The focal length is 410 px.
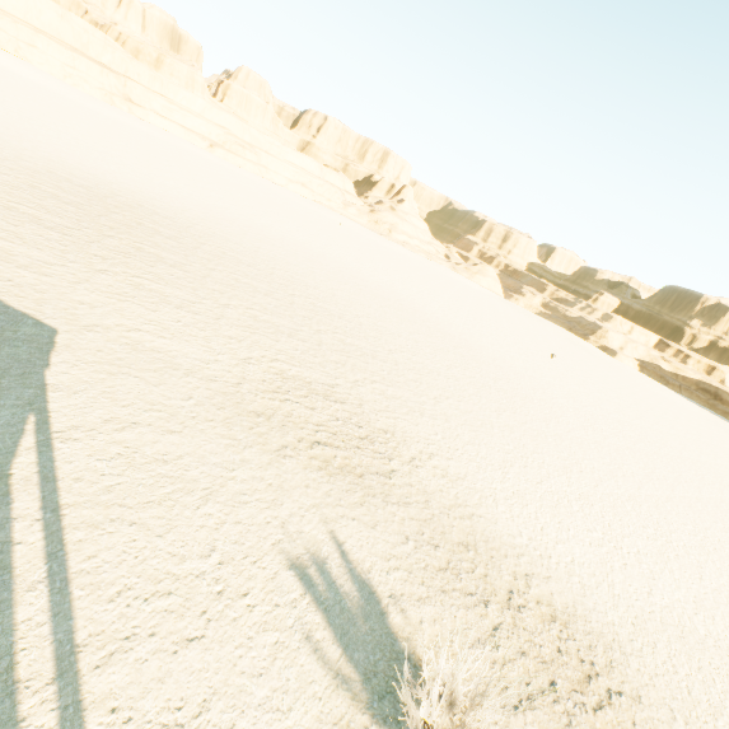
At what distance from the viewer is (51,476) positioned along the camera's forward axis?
556 centimetres

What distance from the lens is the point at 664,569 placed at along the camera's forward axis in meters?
11.8

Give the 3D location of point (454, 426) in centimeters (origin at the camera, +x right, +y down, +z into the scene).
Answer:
(306, 211, 1388)

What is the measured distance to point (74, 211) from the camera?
1514 cm

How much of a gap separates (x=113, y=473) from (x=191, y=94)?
93.1m

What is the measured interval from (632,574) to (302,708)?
32.5 ft

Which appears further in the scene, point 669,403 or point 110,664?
point 669,403

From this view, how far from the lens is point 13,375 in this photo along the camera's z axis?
6797 millimetres

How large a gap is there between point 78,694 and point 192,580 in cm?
153

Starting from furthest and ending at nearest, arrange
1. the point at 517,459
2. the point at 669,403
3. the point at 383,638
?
the point at 669,403 → the point at 517,459 → the point at 383,638

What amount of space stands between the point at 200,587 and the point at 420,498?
526 centimetres

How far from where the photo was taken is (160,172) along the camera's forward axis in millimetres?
32219

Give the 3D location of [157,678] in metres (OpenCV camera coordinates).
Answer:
(-2.14, 3.24, 4.19)

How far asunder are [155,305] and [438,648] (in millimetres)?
10632

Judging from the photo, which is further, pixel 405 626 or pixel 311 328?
pixel 311 328

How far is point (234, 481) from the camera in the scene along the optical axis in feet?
23.2

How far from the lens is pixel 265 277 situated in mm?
19215

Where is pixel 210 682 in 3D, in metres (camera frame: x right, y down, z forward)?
(-1.66, 3.42, 4.37)

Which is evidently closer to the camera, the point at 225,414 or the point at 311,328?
the point at 225,414

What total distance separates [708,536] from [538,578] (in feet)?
40.2

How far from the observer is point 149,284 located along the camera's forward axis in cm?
1256

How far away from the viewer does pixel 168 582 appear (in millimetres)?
5074

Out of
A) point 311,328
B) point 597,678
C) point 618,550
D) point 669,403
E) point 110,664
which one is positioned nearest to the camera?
point 110,664
